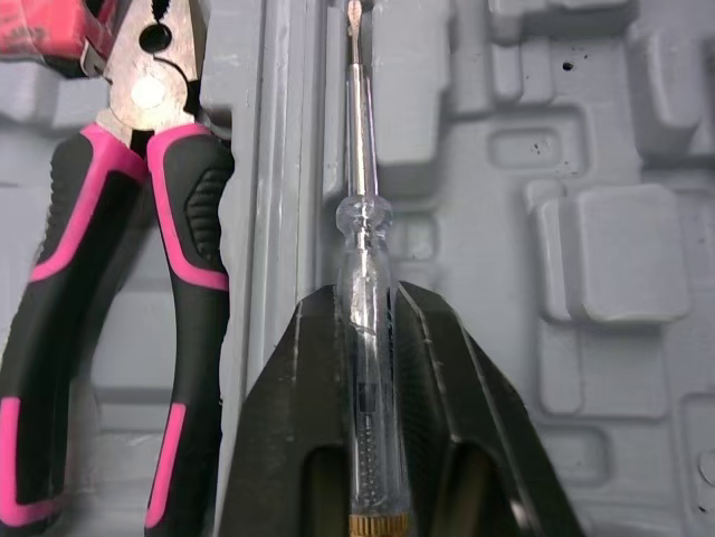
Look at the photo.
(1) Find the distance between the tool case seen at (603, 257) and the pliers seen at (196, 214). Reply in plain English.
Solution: Just about 0.096 m.
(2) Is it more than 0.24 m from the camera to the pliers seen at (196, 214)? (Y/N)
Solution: N
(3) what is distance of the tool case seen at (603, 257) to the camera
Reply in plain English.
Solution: The tool case seen at (603, 257) sits about 0.094 m away.
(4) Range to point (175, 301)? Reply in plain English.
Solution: Close to 0.107 m.
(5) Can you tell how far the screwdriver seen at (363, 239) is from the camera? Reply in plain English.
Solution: 0.102 m or so.
